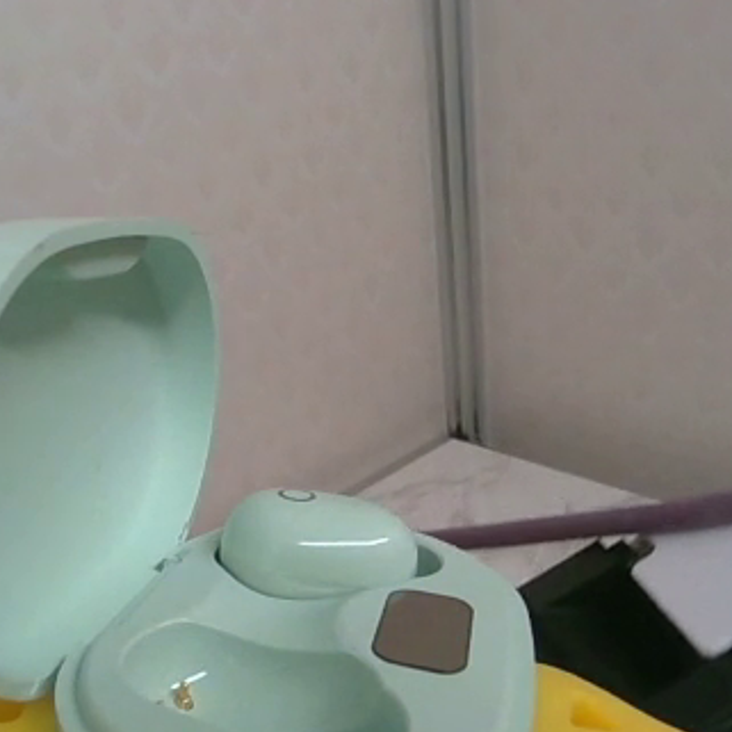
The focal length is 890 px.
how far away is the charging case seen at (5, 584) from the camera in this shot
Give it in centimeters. The charging case seen at (5, 584) sits about 8 centimeters away.
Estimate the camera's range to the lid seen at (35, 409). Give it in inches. 3 inches or so.
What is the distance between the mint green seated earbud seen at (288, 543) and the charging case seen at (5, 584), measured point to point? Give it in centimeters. My estimate is 3 centimeters.
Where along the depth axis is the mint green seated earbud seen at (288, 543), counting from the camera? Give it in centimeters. That's 9 centimeters.
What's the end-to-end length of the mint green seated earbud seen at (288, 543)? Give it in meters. 0.02 meters.
